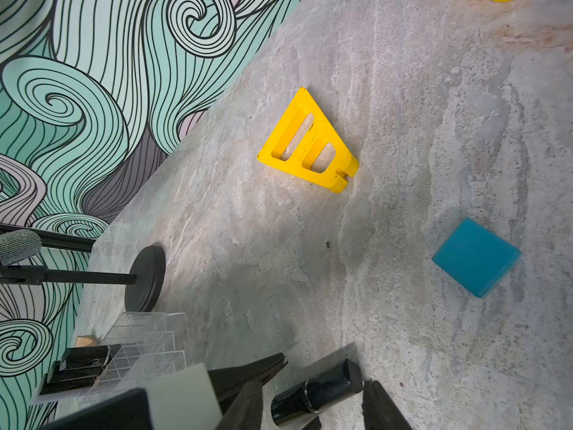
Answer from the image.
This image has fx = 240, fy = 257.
What is the Euclidean distance between the point at column 404, row 409 and the point at column 358, row 287, in m? Round it.
Answer: The real-world distance between the point at column 404, row 409 and the point at column 358, row 287 is approximately 0.08 m.
What is the distance between the camera and the point at column 358, row 287, in m? Round it.
Answer: Looking through the camera, the point at column 358, row 287 is about 0.18 m away.
Out of the point at column 409, row 176 and the point at column 191, row 164, which one is the farther away?
Answer: Of the point at column 409, row 176 and the point at column 191, row 164, the one sitting further away is the point at column 191, row 164.
In this picture, how far from the camera is the point at column 237, row 363, in m? Round it.
Answer: The distance between the camera and the point at column 237, row 363 comes out to 0.27 m.
From where this photo was taken, how far away is the point at column 404, row 409, in m? Round it.
Answer: The camera depth at the point at column 404, row 409 is 0.15 m.
Which one is more in the foreground, the point at column 344, row 167 or the point at column 384, row 340?
Answer: Weighing the point at column 344, row 167 against the point at column 384, row 340 for camera distance, the nearer is the point at column 384, row 340.
